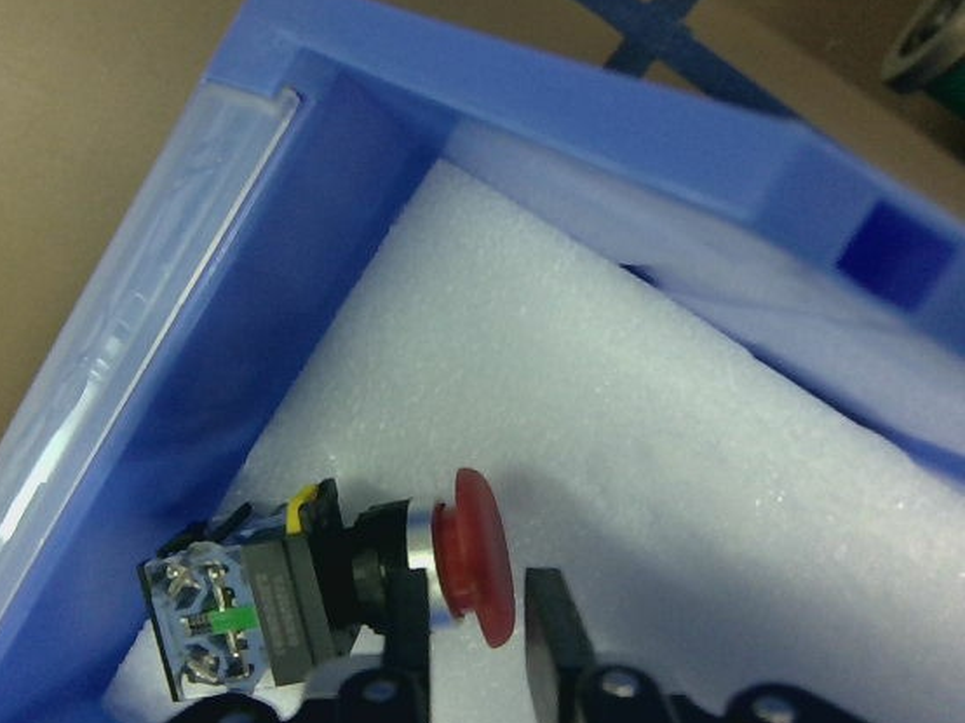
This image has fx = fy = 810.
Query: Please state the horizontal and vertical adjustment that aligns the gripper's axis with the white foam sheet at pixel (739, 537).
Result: 0.067 m to the right, then 0.004 m up
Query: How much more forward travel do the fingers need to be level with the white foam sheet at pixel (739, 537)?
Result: 0.037 m
